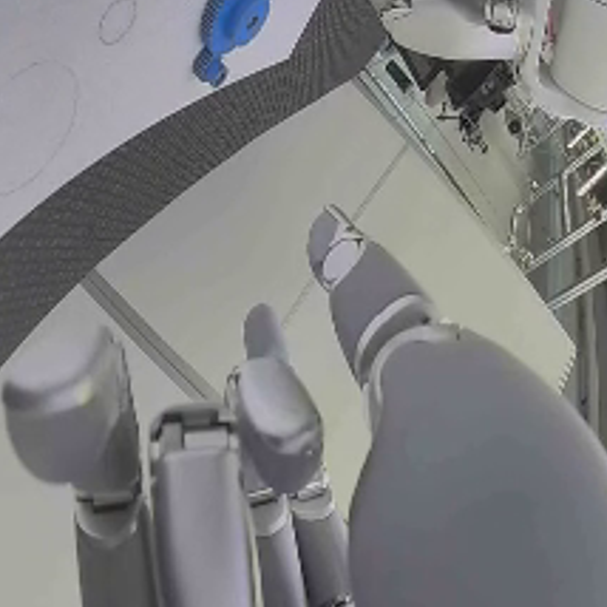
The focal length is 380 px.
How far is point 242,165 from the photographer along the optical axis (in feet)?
4.126

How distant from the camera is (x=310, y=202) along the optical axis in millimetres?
1380

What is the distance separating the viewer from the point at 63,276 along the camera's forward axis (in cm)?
35.4

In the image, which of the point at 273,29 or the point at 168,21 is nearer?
the point at 168,21

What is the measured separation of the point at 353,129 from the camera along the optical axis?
4.678 ft

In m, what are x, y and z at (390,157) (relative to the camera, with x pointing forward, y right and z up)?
(1.496, 0.331, 0.476)

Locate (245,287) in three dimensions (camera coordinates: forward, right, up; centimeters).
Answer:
(129.7, -19.4, 4.3)

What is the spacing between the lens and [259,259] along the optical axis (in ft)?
4.323

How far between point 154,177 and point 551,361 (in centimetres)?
143.6

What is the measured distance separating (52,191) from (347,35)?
1.543 ft

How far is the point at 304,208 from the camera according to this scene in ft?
4.507

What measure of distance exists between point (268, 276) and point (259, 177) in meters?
0.271

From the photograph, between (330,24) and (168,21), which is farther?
(330,24)

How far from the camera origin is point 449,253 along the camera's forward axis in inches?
53.67

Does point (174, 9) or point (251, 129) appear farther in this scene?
point (251, 129)

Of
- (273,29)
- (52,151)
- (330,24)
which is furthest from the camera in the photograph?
(330,24)

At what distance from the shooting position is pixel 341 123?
140.8cm

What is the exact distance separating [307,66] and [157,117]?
30.4 cm

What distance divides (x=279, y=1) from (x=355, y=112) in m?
1.181

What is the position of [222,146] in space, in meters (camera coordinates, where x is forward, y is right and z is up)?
(0.502, -0.109, 0.167)

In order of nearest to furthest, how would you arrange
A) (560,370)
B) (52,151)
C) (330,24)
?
(52,151) < (330,24) < (560,370)

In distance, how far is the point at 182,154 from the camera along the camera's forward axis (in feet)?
1.382

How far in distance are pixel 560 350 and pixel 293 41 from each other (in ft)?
4.471
